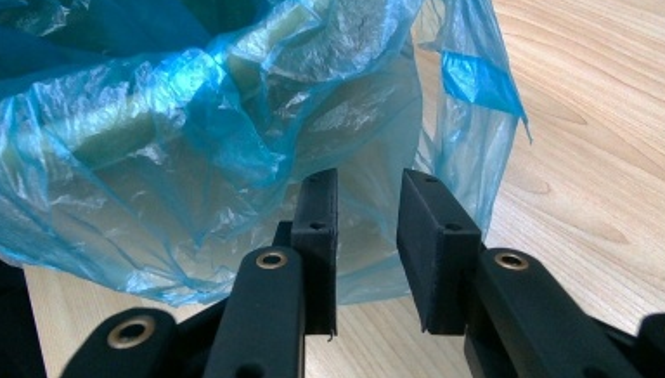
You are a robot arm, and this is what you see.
1. depth of point [523, 85]
[A] 37 mm
[B] 302 mm
[C] 150 mm
[D] 75 mm
B
2. what depth is point [496, 373] at
[A] 65 mm
[B] 39 mm
A
3. please estimate depth for point [570, 302]
[A] 146 mm
[B] 94 mm
[C] 60 mm
[D] 38 mm
C
4. How far is point [496, 373] located from point [271, 269]?
[A] 43 mm
[B] 25 mm
A
5. Work out how far point [612, 170] is from the camera's viewpoint.
[A] 1052 mm
[B] 250 mm
[C] 2156 mm
[D] 513 mm
B
